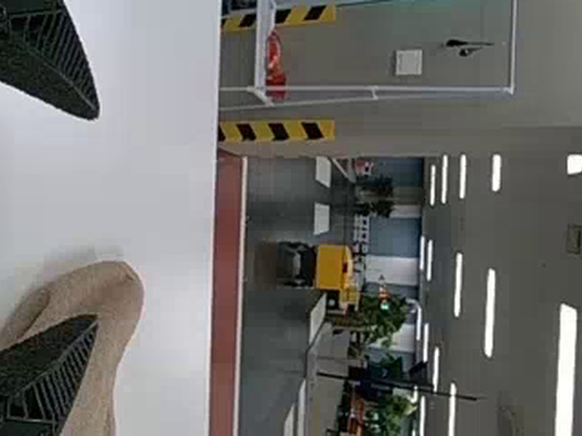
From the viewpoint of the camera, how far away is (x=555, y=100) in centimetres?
189.2

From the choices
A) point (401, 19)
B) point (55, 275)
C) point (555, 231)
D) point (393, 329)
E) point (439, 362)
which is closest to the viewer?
point (55, 275)

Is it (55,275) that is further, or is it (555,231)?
(555,231)

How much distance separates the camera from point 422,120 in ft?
6.65

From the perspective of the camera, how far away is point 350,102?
83.05 inches

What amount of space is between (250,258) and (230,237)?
21.72 inches

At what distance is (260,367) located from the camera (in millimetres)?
3859

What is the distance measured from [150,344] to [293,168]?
15.455 feet

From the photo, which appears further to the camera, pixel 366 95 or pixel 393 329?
pixel 393 329

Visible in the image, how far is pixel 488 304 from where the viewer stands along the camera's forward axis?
6014mm

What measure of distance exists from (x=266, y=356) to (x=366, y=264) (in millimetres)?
10754

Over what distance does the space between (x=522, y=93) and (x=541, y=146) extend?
20.75 inches

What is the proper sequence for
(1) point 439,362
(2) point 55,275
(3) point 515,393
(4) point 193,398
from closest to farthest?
(2) point 55,275
(4) point 193,398
(3) point 515,393
(1) point 439,362

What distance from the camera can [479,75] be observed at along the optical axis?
1962 mm

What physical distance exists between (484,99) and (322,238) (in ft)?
19.11

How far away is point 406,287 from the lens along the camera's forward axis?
46.426ft

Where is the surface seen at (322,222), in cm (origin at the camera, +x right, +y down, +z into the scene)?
(58.1, 8.6, 758.4)

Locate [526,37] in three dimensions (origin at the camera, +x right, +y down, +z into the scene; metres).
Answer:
(1.092, -0.846, 1.927)

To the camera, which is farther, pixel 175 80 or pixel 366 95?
pixel 366 95

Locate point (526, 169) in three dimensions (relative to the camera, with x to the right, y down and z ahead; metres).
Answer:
(2.789, -0.576, 4.937)

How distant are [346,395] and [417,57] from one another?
1108.1 cm

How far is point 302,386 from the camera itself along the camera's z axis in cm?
608.2

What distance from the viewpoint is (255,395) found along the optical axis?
3.70 m
